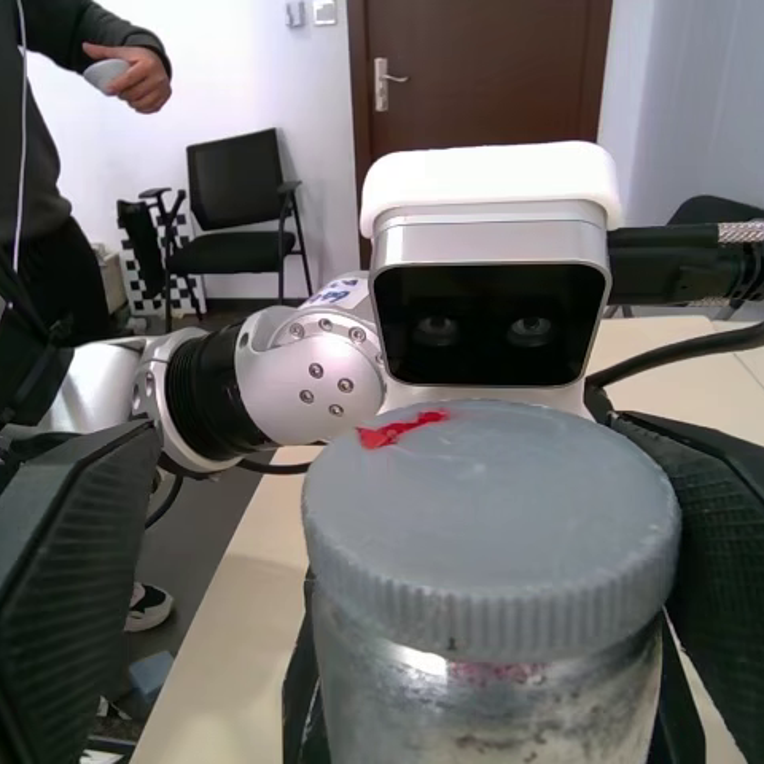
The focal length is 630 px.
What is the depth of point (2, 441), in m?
0.274
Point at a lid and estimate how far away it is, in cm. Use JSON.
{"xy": [481, 529], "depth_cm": 7.1}
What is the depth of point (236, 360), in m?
0.246
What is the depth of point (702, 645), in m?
0.075
